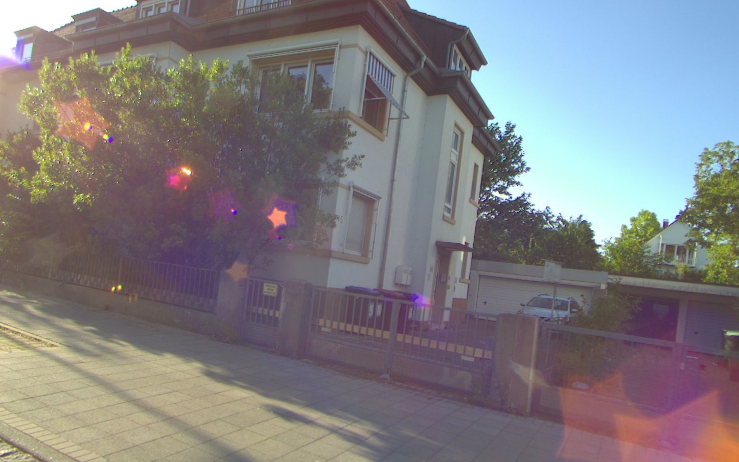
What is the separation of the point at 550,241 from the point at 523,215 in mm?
3823

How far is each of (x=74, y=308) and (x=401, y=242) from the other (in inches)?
334

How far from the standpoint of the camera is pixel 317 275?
1125 centimetres

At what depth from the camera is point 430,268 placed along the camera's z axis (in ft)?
49.2

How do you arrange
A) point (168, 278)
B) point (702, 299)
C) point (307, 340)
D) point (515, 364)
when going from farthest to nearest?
1. point (702, 299)
2. point (168, 278)
3. point (307, 340)
4. point (515, 364)

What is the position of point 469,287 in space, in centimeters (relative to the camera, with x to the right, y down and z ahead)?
(484, 267, 2506)

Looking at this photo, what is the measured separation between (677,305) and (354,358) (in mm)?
25653

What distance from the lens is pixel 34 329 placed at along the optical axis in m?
7.11

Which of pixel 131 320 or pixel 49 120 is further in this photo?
pixel 49 120

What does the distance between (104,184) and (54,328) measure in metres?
2.89

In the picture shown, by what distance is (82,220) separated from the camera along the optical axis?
37.2 ft

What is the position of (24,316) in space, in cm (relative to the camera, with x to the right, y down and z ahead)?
(-583, 138, 799)

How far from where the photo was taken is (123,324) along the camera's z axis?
8543 mm

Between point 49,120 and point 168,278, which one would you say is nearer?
point 168,278

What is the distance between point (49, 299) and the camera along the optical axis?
10.3m

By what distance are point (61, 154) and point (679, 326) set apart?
79.6 feet

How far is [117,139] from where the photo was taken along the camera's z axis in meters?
9.17

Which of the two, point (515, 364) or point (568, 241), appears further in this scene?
point (568, 241)

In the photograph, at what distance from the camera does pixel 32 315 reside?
8166 mm

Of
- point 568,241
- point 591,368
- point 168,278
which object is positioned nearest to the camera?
point 591,368

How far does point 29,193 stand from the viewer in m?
11.3

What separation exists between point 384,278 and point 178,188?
612cm

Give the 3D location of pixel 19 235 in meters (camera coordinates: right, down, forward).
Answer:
(-7.90, 0.08, 10.77)
